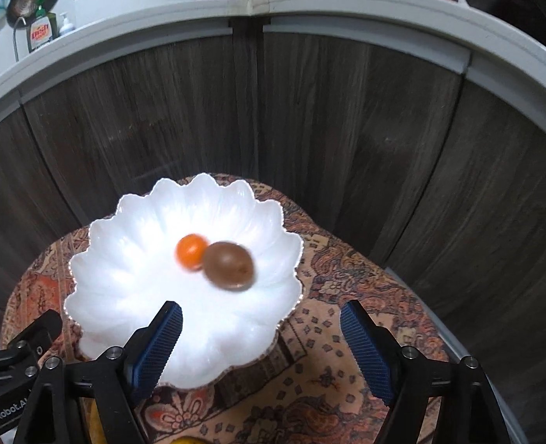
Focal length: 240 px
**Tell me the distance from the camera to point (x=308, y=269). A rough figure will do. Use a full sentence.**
The depth at point (x=308, y=269) is 300 mm.

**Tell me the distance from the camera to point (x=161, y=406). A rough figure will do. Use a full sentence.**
The depth at point (x=161, y=406) is 178 mm.

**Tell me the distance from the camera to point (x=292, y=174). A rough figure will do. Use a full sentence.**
The depth at point (x=292, y=174) is 484 mm.

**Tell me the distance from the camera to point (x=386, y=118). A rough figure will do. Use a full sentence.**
The depth at point (x=386, y=118) is 255 mm.

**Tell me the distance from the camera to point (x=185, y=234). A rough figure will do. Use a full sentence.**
The depth at point (x=185, y=234) is 328 mm.

